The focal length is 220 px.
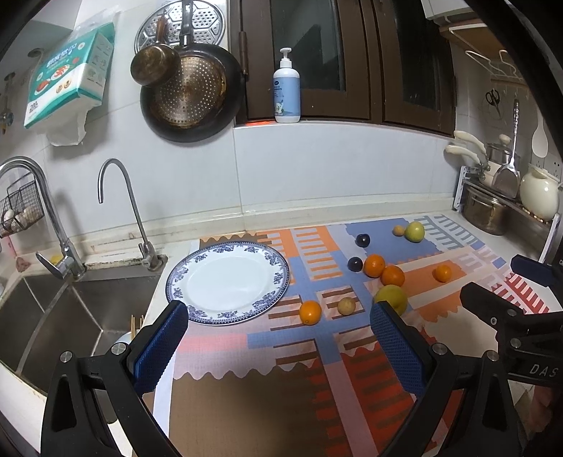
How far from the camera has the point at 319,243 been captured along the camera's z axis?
473mm

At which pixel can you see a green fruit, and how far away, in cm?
(414, 231), 44.3 cm

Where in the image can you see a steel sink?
(47, 312)

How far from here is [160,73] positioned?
29.0 cm

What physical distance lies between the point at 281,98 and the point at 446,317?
0.530 meters

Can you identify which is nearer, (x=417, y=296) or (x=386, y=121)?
(x=417, y=296)

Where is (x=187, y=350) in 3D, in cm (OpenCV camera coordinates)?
(-12.7, 16.3, 24.4)

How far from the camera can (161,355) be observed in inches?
2.81

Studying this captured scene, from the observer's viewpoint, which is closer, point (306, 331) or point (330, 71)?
point (306, 331)

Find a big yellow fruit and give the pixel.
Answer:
(390, 298)

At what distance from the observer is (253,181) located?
502 millimetres

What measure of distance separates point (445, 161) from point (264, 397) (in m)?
0.785

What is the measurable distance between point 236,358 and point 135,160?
18.48 inches

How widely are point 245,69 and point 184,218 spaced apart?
0.394 metres

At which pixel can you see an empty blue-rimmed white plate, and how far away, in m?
(261, 259), 0.417 m

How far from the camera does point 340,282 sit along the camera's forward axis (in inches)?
14.13

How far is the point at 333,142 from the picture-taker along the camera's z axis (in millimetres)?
487

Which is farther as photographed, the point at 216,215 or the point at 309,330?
the point at 216,215

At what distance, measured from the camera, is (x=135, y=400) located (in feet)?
0.123

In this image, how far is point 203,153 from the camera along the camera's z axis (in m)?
0.451

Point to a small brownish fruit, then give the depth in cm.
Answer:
(346, 306), 28.4 cm

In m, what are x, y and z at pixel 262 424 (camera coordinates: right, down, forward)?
(-0.019, 0.201, 0.159)

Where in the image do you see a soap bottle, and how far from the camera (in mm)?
(286, 91), 422 mm
